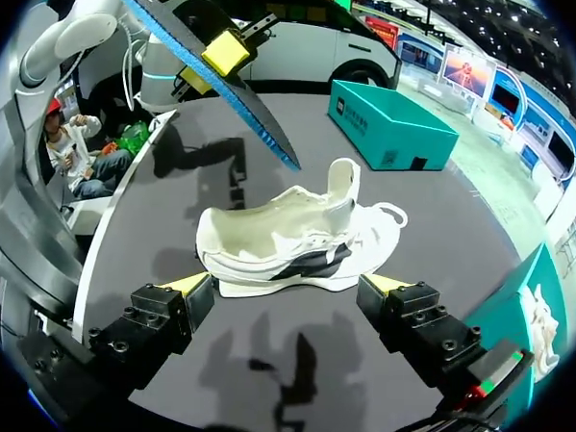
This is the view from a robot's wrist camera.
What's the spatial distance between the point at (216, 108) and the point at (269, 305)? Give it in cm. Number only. 75.3
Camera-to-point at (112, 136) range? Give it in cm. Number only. 179.3
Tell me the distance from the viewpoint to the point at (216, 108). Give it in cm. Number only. 70.0
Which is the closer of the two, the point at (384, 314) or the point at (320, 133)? point at (384, 314)
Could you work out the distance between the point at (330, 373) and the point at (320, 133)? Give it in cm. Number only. 59.2
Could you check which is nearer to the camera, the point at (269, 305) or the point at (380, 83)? point at (269, 305)
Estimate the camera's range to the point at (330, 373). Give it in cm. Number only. 19.5
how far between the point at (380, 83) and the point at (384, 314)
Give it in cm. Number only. 313.6
